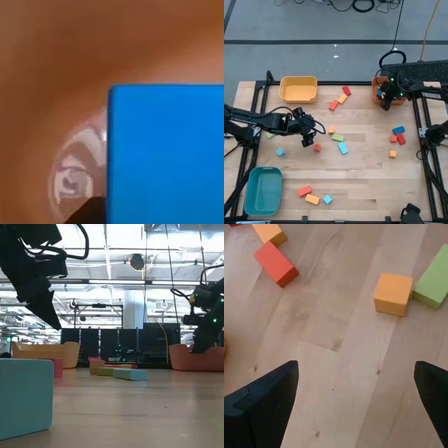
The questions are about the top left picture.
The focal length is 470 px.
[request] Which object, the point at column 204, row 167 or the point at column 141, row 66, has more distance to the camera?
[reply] the point at column 141, row 66
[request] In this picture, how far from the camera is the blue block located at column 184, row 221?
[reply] 0.080 m
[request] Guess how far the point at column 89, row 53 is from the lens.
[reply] 0.120 m
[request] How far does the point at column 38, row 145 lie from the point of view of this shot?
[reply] 0.132 m
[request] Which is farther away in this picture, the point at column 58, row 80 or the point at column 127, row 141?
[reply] the point at column 58, row 80
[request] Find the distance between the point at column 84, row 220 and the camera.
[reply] 0.092 m
